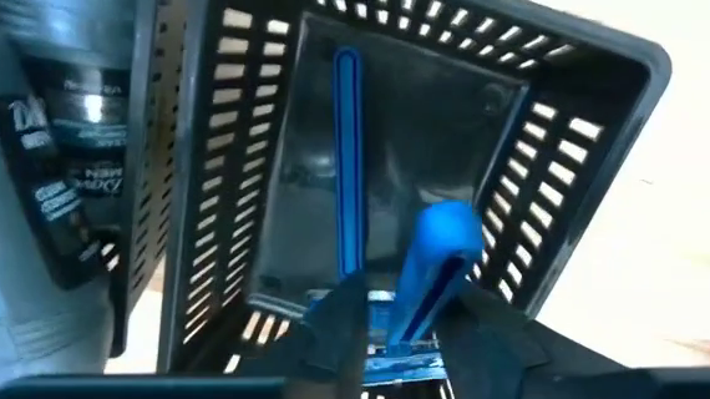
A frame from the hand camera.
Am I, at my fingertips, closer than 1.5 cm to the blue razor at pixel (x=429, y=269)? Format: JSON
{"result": false}
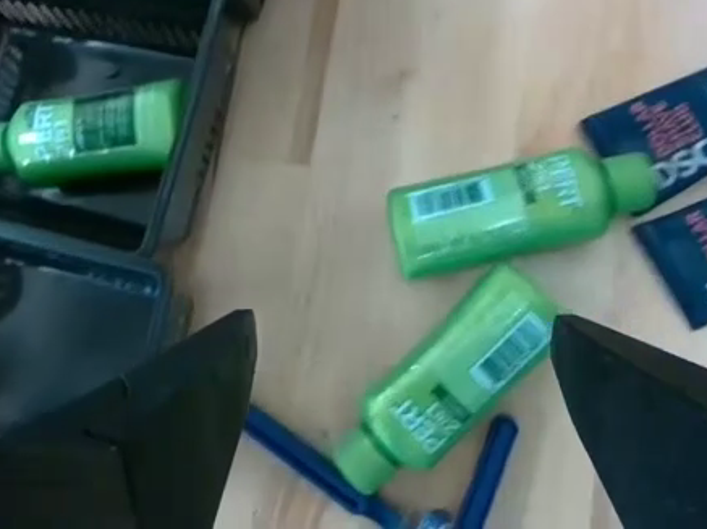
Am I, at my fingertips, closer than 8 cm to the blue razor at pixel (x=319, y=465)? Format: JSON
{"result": false}
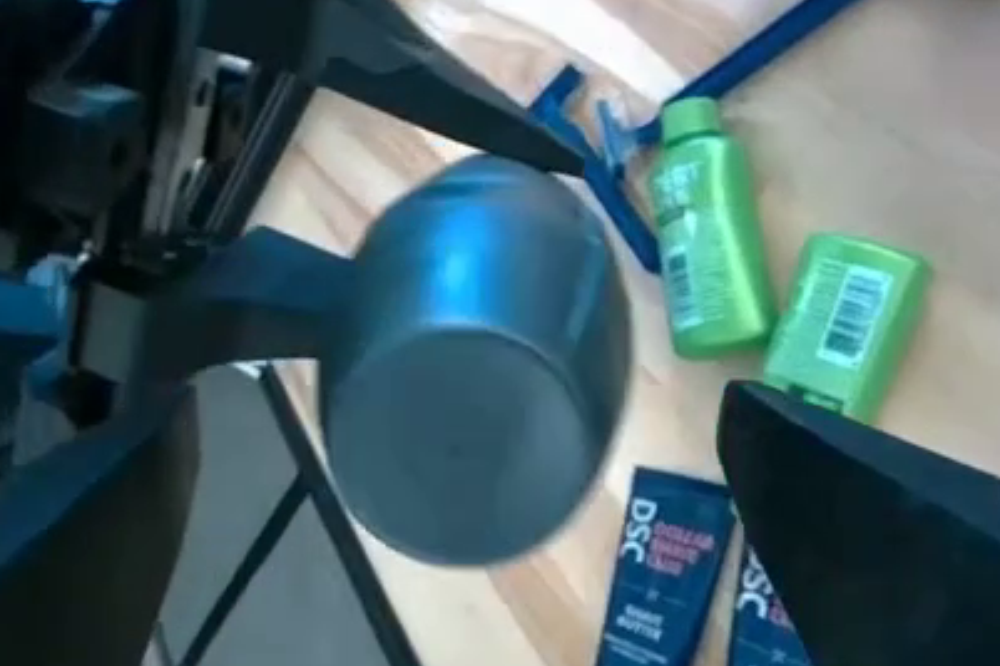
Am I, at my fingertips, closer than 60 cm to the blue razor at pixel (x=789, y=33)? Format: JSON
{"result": true}
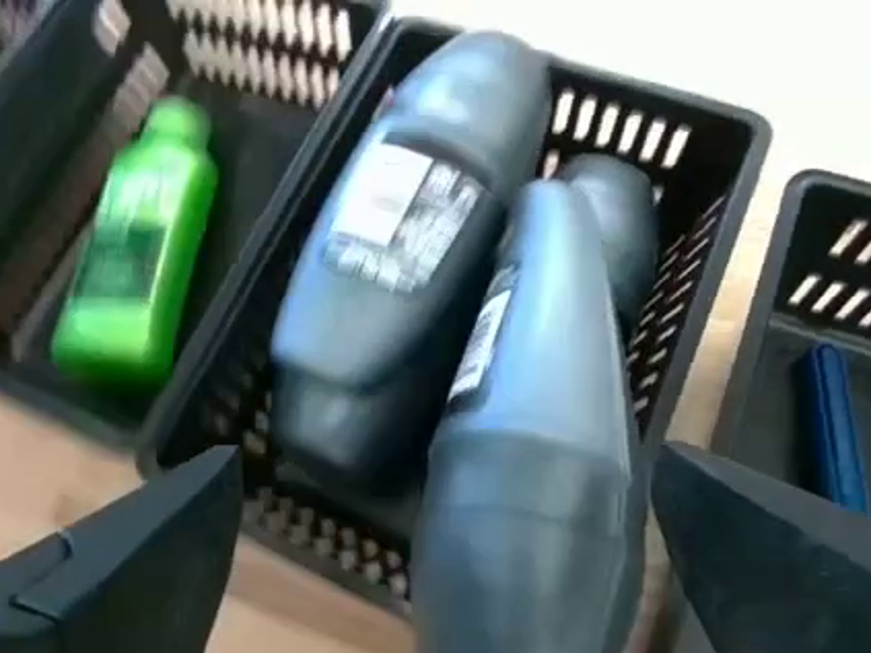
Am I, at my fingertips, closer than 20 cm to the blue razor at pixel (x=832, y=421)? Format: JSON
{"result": true}
